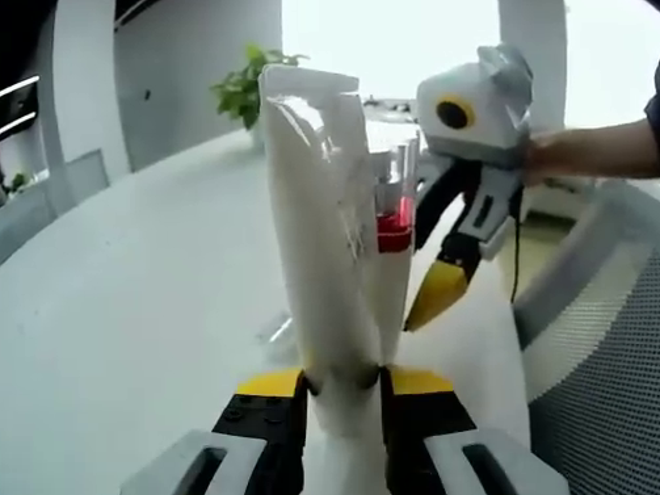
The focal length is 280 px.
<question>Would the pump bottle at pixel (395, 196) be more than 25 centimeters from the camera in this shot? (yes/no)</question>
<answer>No</answer>
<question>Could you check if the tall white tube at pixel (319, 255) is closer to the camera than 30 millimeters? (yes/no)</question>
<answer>No</answer>
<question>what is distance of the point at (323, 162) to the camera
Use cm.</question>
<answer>6.4 centimeters</answer>
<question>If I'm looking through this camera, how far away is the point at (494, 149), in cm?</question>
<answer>15.1 centimeters</answer>
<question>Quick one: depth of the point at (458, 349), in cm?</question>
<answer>19.7 centimeters</answer>
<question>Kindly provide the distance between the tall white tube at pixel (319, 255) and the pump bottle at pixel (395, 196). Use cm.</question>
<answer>6.0 centimeters</answer>
